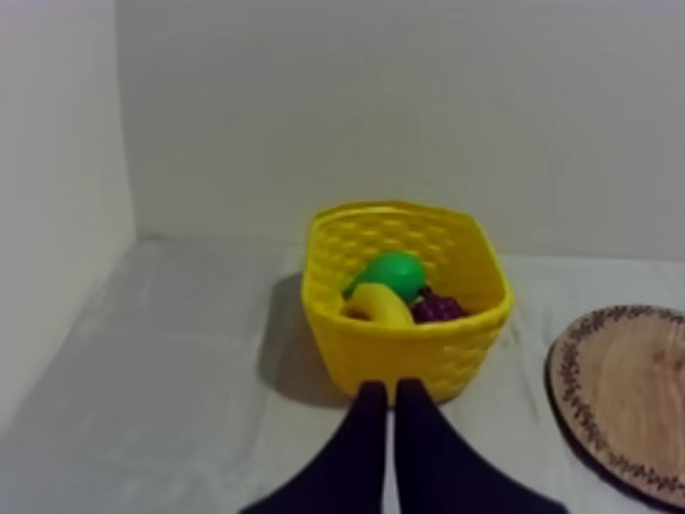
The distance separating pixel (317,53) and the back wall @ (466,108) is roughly 7.9 inches.
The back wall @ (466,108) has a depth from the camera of 25.2 inches.
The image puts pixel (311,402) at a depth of 18.9 inches.
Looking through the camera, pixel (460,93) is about 24.9 inches away.
